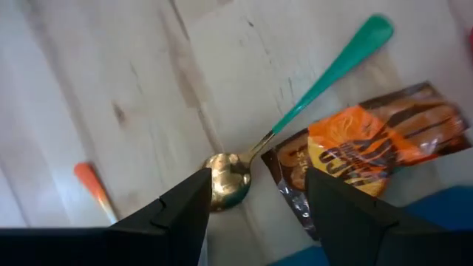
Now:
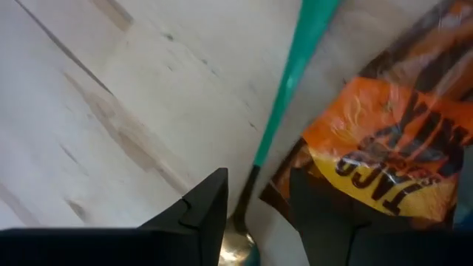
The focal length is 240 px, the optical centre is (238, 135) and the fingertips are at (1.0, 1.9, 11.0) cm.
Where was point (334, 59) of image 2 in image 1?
[348, 89]
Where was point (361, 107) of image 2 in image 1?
[351, 123]
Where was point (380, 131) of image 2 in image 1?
[357, 141]
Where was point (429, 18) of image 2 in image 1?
[410, 89]
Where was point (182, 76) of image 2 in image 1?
[247, 53]
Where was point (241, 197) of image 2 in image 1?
[253, 148]
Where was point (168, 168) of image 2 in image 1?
[207, 113]
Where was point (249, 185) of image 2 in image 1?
[261, 143]
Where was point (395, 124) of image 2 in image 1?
[367, 139]
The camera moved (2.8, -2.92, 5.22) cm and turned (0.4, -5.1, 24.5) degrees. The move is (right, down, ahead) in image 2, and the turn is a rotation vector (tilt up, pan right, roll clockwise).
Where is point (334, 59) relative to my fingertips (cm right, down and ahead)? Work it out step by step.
Same point in image 1: (348, 89)
Lens distortion: small
Without the rotation = (348, 89) rotated by (-0.4, 5.1, -24.5) degrees = (344, 41)
Disparity in y = 41 − 59 = -18 px
Pixels from centre = 41 − 135 = -94 px
Depth = (focal length × move down − pixels from centre × move ahead) ÷ disparity = (240 × (-2.92) − (-94) × 5.22) ÷ (-18) = (-700.8 − (-490.68)) ÷ (-18) = -210.12 ÷ (-18) = 11.7 cm
Right of the camera = (x − centre x) × depth ÷ focal length = (334 − 238) × 11.7 ÷ 240 = 4.7 cm
Down from the camera = (y − centre y) × depth ÷ focal length = (59 − 135) × 11.7 ÷ 240 = -3.7 cm
From the fingertips = (right, down, depth) − fingertips = (4.7, -3.7, 11.7) − (1.0, 1.9, 11.0) = (3.7, -5.6, 0.7) cm
Would the fingertips close on that exact spot? no
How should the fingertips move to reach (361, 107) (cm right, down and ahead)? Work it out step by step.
Same point in image 1: (351, 123)
Lens distortion: small
Without the rotation = (351, 123) rotated by (-0.4, 5.1, -24.5) degrees = (362, 72)
Disparity in y = 72 − 107 = -35 px
Pixels from centre = 72 − 135 = -63 px
Depth = (focal length × move down − pixels from centre × move ahead) ÷ disparity = (240 × (-2.92) − (-63) × 5.22) ÷ (-35) = (-700.8 − (-328.86)) ÷ (-35) = -371.94 ÷ (-35) = 10.6 cm
Right of the camera = (x − centre x) × depth ÷ focal length = (361 − 238) × 10.6 ÷ 240 = 5.4 cm
Down from the camera = (y − centre y) × depth ÷ focal length = (107 − 135) × 10.6 ÷ 240 = -1.2 cm
From the fingertips = (right, down, depth) − fingertips = (5.4, -1.2, 10.6) − (1.0, 1.9, 11.0) = (4.4, -3.1, -0.4) cm
Would the fingertips close on that exact spot? no
